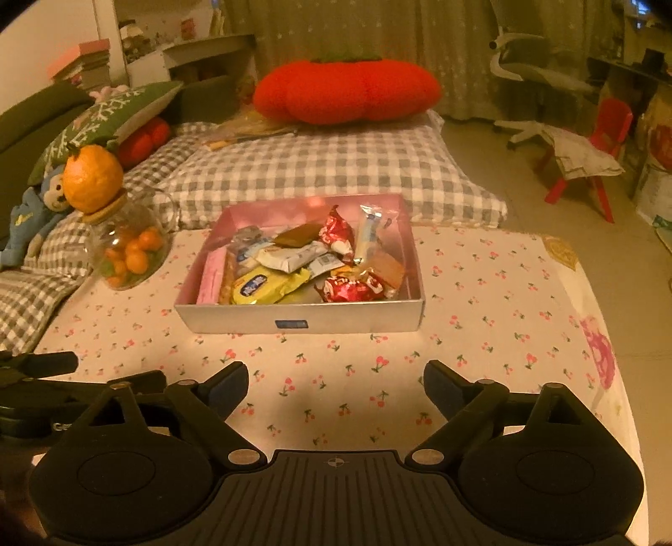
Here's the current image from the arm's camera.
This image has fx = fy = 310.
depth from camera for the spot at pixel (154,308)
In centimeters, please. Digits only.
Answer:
37.0
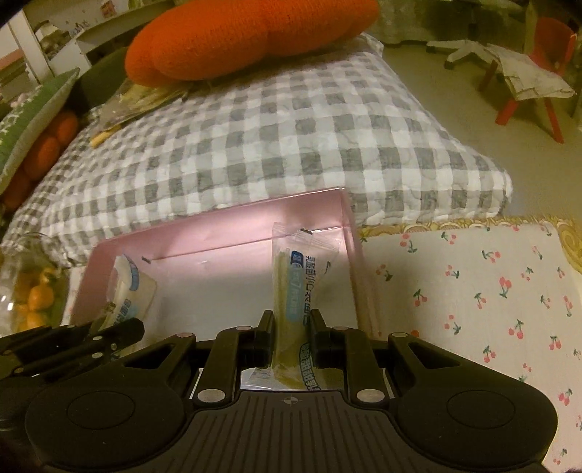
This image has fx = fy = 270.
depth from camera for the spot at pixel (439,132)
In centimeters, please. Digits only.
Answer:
19.7
